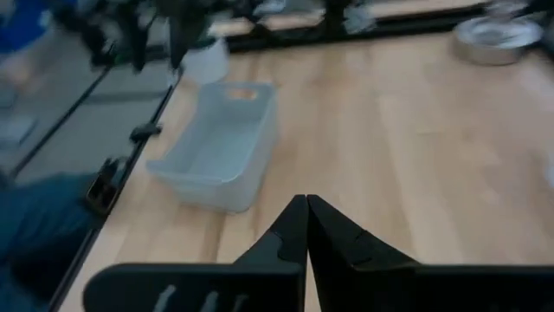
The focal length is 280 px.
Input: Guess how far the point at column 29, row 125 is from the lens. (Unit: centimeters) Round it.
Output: Somewhere near 204 cm.
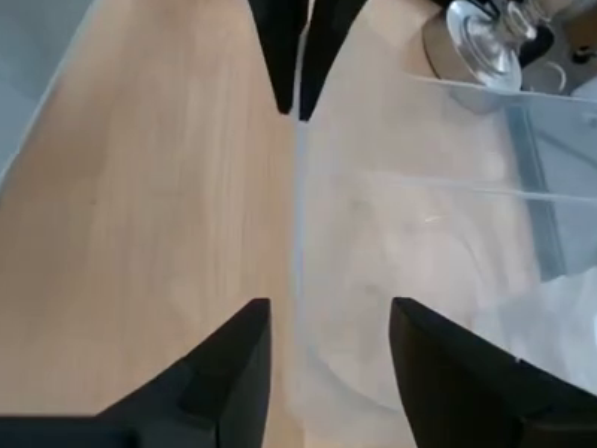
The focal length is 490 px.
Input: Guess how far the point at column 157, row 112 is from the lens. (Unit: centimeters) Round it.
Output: Somewhere near 31 cm.
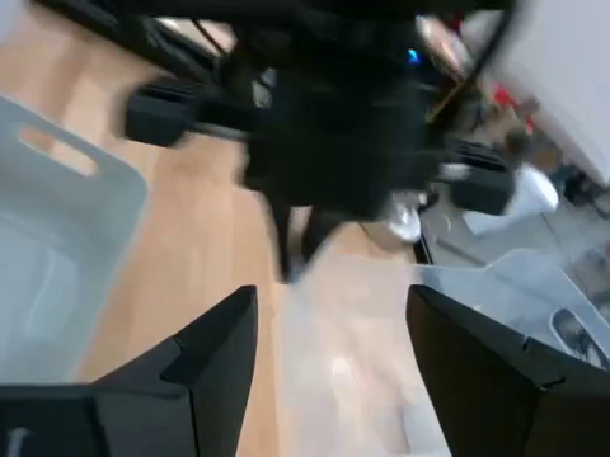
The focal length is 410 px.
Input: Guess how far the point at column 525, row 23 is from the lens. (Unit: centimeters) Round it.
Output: Somewhere near 42 cm.
